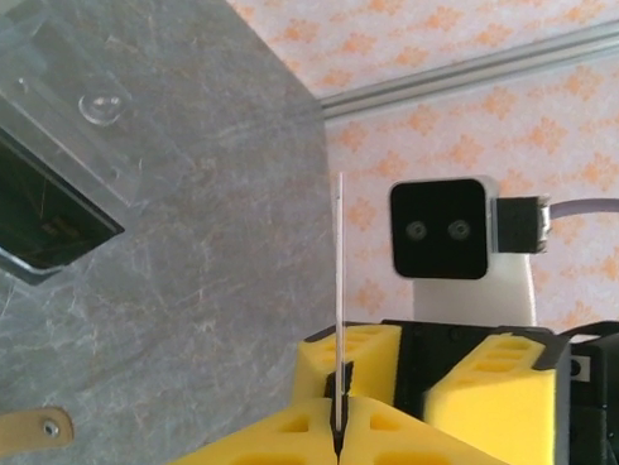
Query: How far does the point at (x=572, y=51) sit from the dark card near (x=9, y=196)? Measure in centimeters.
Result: Approximately 77.6 centimeters.
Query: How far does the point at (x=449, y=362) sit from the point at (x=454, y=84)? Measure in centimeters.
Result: Approximately 70.4 centimeters.
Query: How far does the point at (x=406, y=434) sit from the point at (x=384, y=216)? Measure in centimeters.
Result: Approximately 76.6 centimeters.
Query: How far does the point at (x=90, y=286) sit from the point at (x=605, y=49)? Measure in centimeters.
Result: Approximately 76.9 centimeters.
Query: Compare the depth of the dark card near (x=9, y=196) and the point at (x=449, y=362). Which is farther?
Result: It's the dark card near (x=9, y=196).
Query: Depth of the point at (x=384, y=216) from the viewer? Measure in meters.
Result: Looks like 0.830 meters.
